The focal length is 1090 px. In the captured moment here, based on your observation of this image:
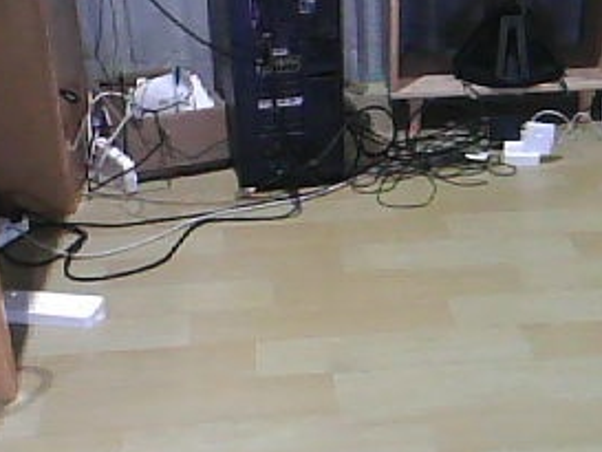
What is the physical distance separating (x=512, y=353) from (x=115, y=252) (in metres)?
0.880

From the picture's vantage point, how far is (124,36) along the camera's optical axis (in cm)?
308.6

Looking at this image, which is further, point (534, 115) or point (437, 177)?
point (534, 115)

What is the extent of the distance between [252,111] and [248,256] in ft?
1.277

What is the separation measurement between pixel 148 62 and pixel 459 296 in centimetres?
139.9

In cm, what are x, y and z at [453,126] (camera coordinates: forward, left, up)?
(291.6, -40.0, 26.0)

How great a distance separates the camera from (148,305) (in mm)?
2084

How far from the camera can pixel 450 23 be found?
10.280ft

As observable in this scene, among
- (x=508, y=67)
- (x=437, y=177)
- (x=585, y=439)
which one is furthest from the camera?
(x=508, y=67)

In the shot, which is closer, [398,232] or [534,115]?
[398,232]

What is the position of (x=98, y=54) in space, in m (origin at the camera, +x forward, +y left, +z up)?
(3.102, 0.568, 0.478)

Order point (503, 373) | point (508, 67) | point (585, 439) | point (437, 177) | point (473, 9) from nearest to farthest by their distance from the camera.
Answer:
point (585, 439)
point (503, 373)
point (437, 177)
point (508, 67)
point (473, 9)

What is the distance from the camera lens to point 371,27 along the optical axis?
3.075 metres

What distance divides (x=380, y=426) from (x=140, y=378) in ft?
1.403

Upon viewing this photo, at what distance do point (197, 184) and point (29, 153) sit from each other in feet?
1.351

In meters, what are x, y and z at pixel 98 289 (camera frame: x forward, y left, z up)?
(2.148, 0.399, -0.127)

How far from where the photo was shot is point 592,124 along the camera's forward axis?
2.916 meters

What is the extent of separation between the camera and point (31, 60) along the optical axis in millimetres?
2332

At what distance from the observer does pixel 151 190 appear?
8.519 ft

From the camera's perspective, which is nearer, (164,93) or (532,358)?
(532,358)

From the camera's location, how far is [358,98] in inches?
123.68

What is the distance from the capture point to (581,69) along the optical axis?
9.700 ft

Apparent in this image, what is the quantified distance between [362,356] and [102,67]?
153.5 cm
